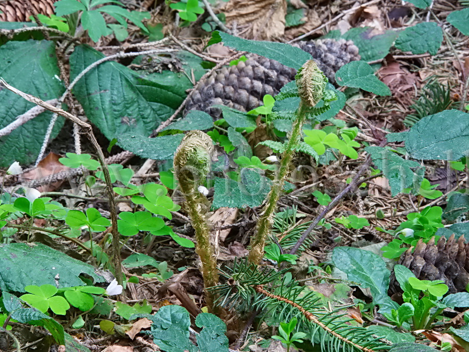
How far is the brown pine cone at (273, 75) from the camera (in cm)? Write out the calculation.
Edges: (185, 106), (358, 49)
Real size ≈ 14.4 cm
Size in pixels = √((358 - 185)² + (106 - 49)²) = 182 px
Focal length ≈ 2570 px
Distance from the camera = focal length × real size / size in pixels = 2570 × 14.4 / 182 = 203.3 cm
